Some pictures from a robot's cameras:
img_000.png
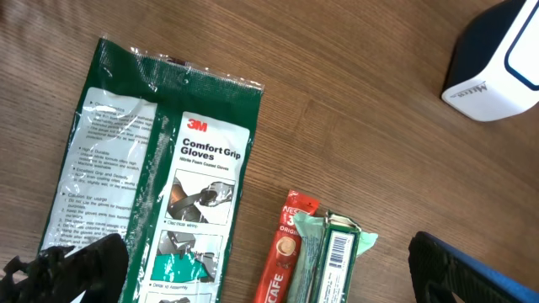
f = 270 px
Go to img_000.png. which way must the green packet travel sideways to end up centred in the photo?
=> right
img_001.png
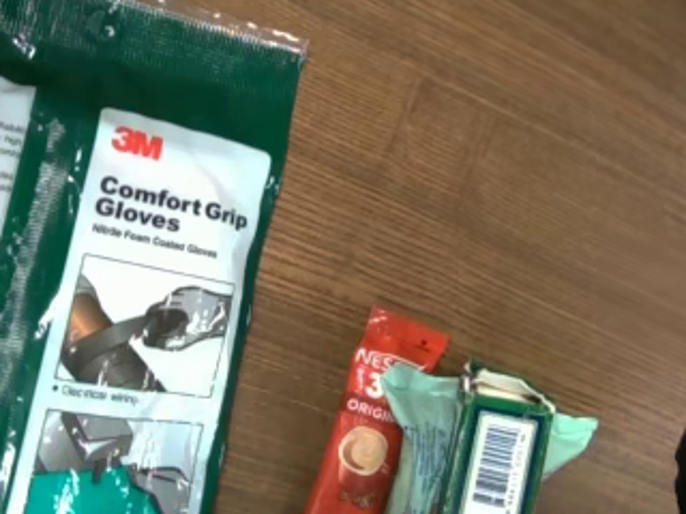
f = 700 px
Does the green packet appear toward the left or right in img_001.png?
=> left
